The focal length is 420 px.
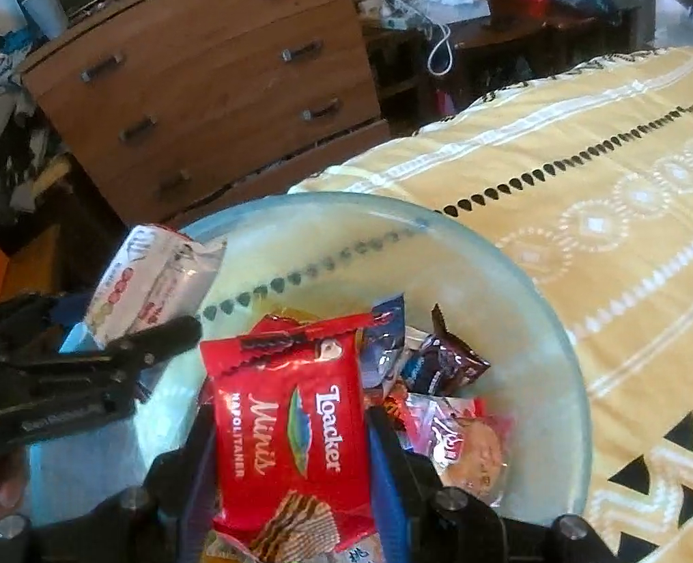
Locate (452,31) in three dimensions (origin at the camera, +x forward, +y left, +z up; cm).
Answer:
(108.9, -34.5, 75.9)

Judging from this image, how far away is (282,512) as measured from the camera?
9.4cm

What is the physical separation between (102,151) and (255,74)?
415 millimetres

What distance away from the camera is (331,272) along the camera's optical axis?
410 millimetres

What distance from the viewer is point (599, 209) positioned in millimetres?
412

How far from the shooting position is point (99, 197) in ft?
3.170

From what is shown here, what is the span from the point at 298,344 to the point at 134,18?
3.085 ft

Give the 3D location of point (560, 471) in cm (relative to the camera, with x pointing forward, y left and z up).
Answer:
(18.9, -12.0, -9.8)

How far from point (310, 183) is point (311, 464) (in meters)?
0.470

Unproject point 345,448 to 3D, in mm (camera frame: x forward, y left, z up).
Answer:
(101, 0, -42)

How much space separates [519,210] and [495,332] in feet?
0.692

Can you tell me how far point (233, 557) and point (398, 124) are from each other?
1.415m

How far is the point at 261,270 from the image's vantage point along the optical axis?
1.369 ft

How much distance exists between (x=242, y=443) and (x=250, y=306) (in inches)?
12.45

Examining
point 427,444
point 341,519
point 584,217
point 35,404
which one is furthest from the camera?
point 584,217

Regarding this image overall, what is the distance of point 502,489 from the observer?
8.85 inches

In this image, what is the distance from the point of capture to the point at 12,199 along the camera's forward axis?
0.783 m

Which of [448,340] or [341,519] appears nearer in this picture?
[341,519]

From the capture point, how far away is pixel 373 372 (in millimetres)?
302

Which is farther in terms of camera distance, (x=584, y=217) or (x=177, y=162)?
(x=177, y=162)

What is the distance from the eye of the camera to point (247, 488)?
3.71 inches

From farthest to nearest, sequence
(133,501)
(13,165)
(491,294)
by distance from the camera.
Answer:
(13,165), (491,294), (133,501)

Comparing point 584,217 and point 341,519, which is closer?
point 341,519
